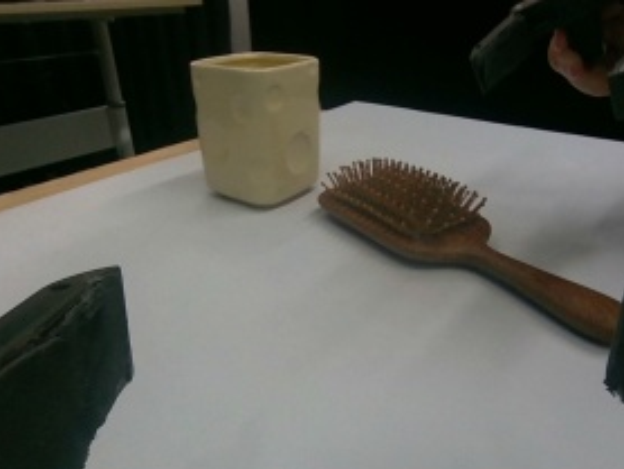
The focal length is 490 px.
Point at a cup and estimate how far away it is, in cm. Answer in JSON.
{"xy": [257, 126], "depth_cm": 36.6}
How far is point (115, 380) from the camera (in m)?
0.087
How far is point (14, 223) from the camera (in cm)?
38.6
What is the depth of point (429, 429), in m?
0.208
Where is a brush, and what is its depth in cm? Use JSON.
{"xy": [409, 207], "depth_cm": 34.5}
